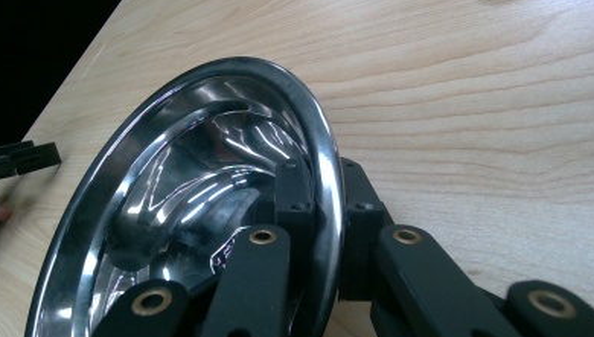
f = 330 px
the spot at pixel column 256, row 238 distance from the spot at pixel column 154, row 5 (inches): 19.6
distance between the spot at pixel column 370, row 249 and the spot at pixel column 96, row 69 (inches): 19.9
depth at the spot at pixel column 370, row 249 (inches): 3.1
